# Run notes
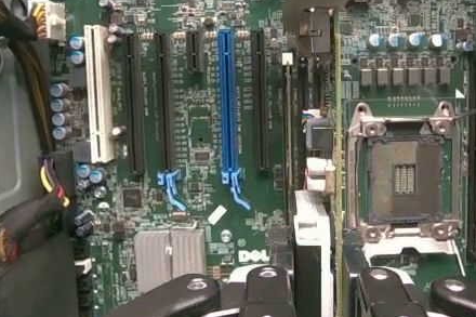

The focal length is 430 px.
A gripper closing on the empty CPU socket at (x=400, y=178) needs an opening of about 5 cm.
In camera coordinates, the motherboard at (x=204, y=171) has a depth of 28 cm.
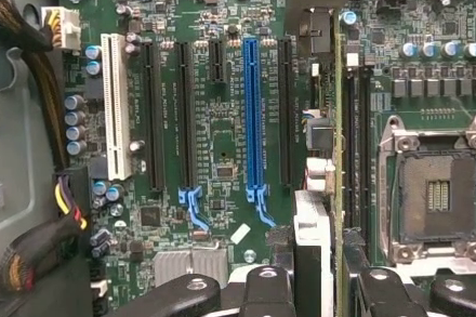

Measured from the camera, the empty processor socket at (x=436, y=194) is 27 cm away.
